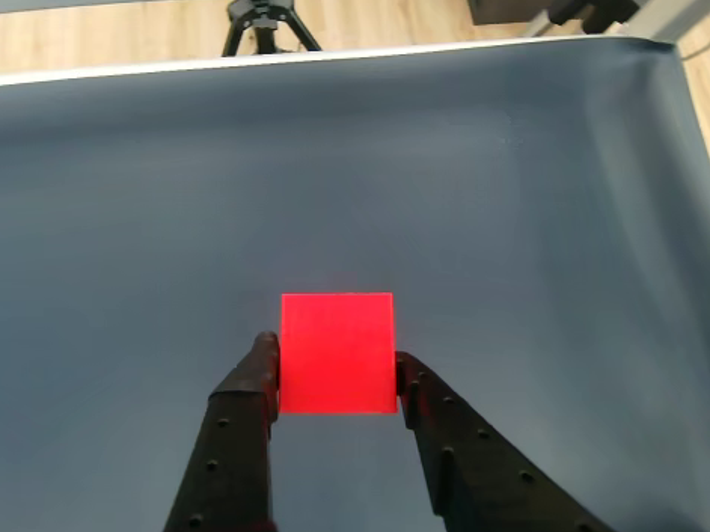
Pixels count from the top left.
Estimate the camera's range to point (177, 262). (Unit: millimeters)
219 mm

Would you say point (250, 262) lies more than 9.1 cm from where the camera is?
yep

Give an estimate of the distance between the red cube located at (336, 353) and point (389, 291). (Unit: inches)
4.5 in

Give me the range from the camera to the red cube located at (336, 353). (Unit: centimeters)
12.1 cm

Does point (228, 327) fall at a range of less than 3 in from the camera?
nope

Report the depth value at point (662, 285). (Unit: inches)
10.0 in

